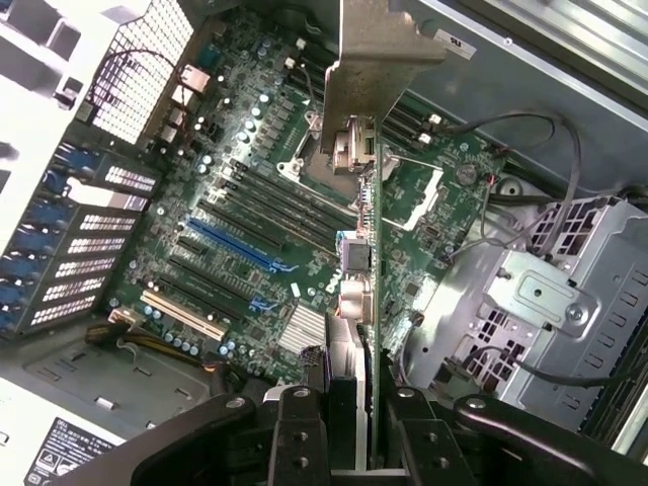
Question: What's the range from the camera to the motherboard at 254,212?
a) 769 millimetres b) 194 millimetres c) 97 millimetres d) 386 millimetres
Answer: d

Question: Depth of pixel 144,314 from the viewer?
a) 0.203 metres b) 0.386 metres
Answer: b

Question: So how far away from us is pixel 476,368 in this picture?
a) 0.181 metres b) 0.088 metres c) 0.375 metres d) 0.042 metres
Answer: c

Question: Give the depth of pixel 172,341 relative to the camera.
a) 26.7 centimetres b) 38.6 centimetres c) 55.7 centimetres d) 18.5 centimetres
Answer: b

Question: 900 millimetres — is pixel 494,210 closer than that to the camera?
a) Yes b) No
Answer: a

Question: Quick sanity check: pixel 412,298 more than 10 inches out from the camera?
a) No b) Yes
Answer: b

